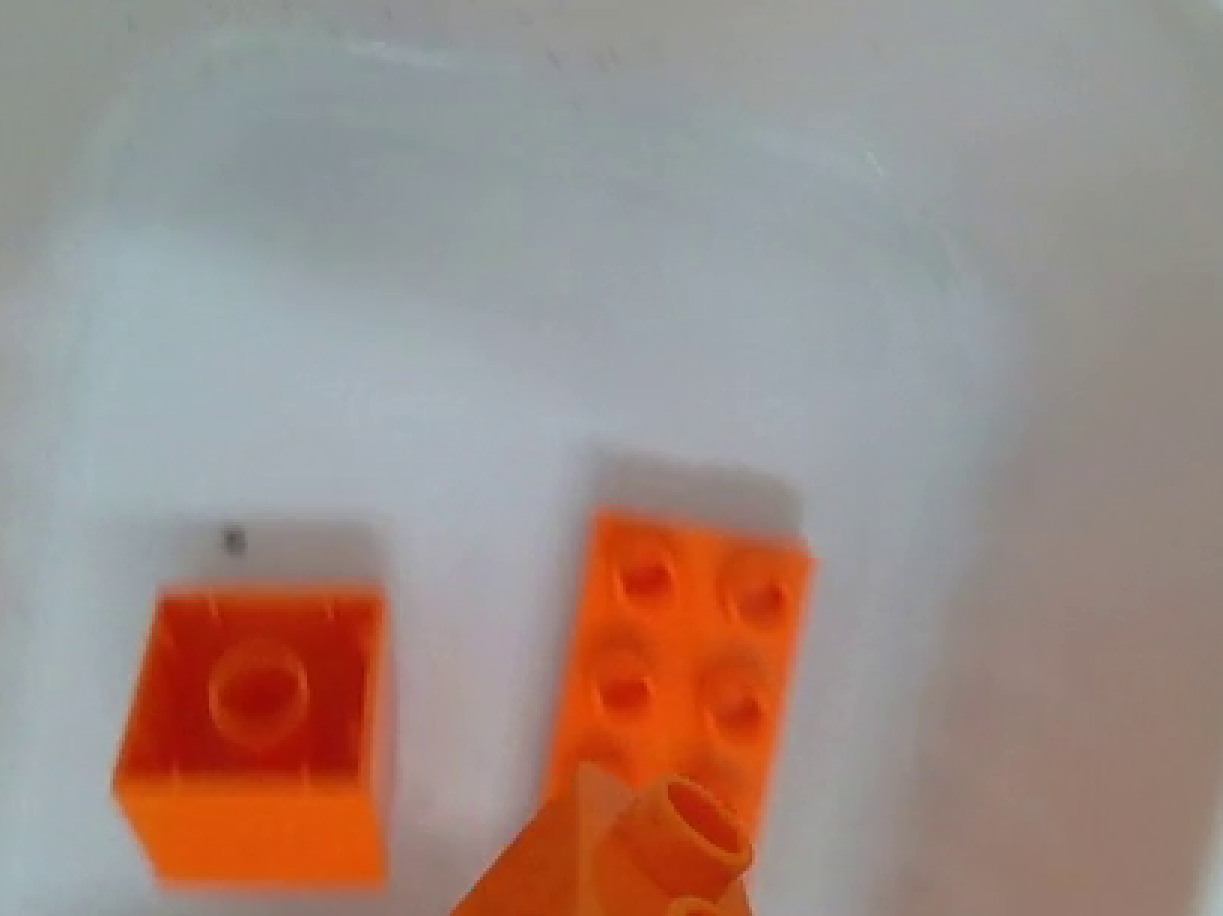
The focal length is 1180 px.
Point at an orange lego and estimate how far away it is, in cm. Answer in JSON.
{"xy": [249, 783], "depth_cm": 14.4}
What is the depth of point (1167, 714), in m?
0.125
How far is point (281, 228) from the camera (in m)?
0.164
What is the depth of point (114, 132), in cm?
15.9
